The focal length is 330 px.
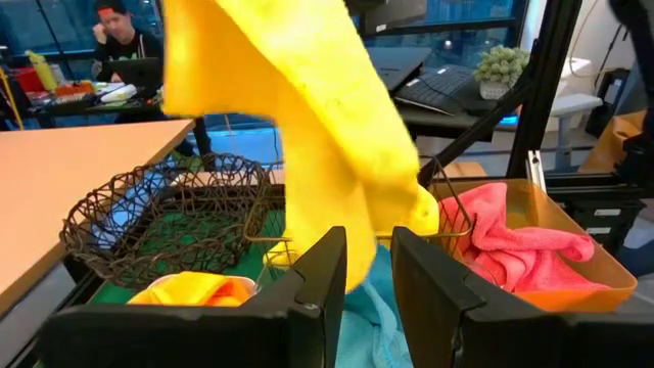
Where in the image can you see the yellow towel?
(318, 122)

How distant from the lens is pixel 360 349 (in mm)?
328

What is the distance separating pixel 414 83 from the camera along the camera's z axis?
1.015 m

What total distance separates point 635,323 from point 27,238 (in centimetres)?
82.3

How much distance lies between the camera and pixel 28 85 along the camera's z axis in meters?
2.063

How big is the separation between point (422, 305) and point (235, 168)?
0.623 metres

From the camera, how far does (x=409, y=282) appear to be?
84 millimetres

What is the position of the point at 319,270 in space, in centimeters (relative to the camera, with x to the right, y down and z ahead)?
(-0.2, 1.9, 7.4)

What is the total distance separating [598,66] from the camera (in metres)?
2.692

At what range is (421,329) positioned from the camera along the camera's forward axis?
0.076 m

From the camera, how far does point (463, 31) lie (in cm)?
300.6

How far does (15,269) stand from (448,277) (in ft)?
2.345

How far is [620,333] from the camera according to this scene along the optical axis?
3.4cm

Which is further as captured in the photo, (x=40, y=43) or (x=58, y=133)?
(x=40, y=43)

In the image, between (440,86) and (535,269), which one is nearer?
(535,269)

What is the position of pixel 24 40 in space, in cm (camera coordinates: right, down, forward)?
(-265.9, -127.8, 285.3)

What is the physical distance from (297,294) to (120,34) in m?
2.605

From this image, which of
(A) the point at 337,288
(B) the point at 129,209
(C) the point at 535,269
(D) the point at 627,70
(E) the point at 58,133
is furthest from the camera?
(D) the point at 627,70
